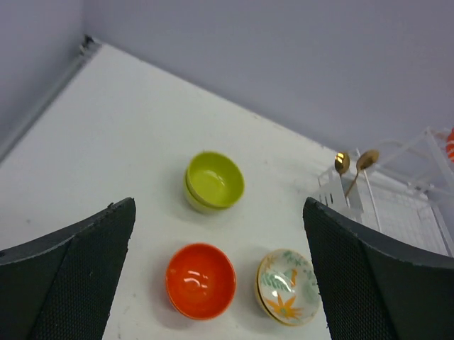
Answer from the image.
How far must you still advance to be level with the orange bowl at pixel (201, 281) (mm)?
About 84 mm, forward only.
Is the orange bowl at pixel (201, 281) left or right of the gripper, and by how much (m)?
0.040 m to the left, roughly.
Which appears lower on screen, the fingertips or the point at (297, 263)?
In the shot, the point at (297, 263) appears lower than the fingertips.
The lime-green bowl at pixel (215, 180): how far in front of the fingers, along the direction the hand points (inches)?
About 10.9 in, forward only.
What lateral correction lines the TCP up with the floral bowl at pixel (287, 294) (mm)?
Roughly 110 mm to the right for the floral bowl at pixel (287, 294).
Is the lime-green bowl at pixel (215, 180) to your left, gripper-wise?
Yep.
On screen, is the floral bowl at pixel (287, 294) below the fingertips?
Yep.
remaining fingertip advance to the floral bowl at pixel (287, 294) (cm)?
8.5 cm more.
